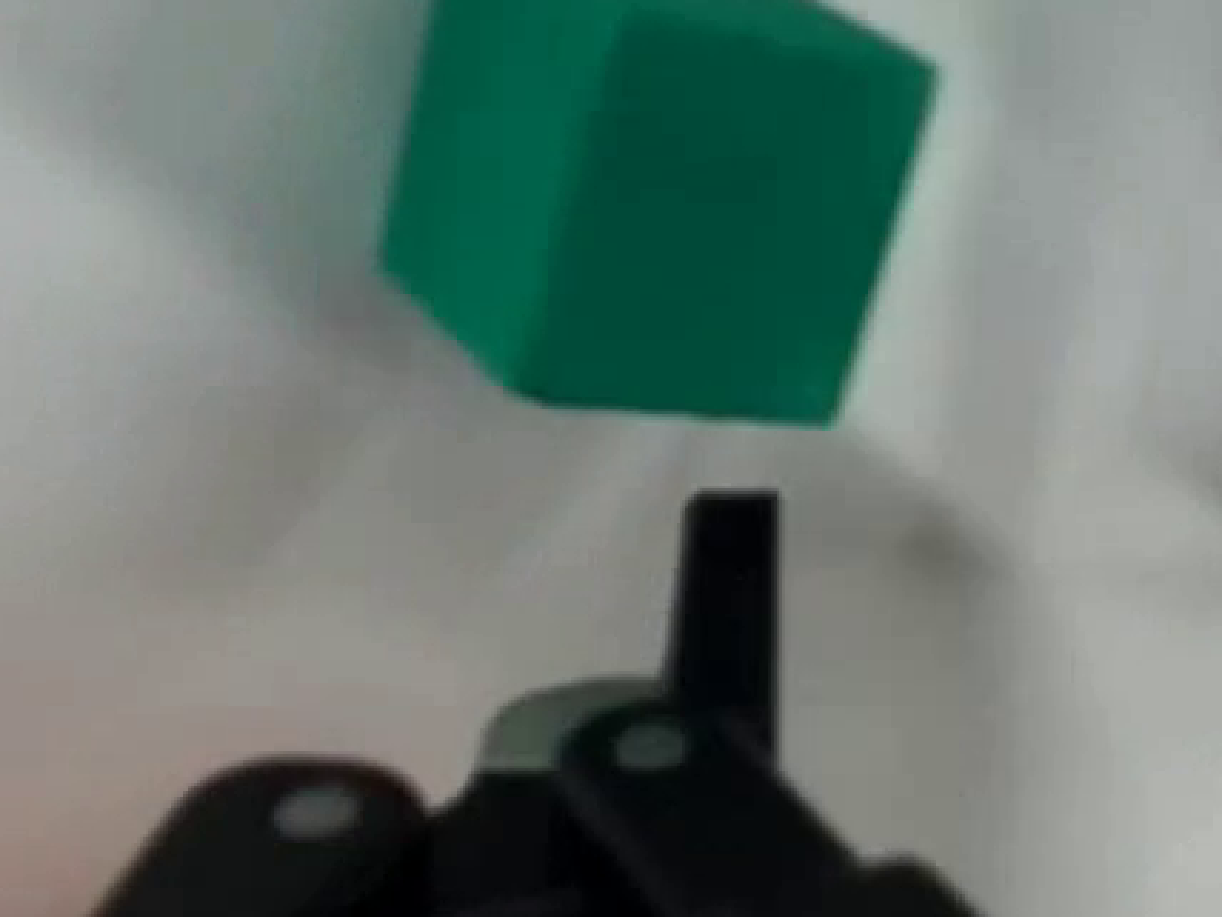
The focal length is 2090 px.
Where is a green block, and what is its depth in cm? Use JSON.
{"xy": [703, 201], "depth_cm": 14.7}
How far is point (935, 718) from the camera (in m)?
0.224
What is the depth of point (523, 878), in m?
0.119
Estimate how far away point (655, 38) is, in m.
0.141
